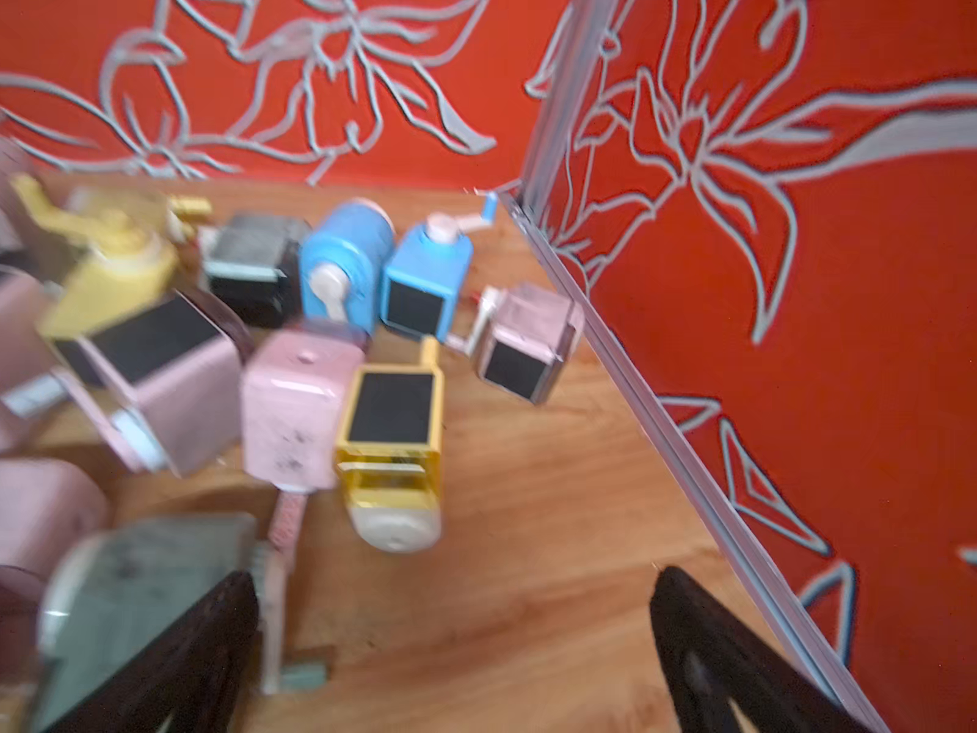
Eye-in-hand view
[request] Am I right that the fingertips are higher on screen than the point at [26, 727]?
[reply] Yes
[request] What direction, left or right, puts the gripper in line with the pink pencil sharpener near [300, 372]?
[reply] Left
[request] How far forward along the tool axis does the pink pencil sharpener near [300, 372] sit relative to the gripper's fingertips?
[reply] 12 centimetres
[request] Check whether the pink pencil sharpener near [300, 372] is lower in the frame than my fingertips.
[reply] No
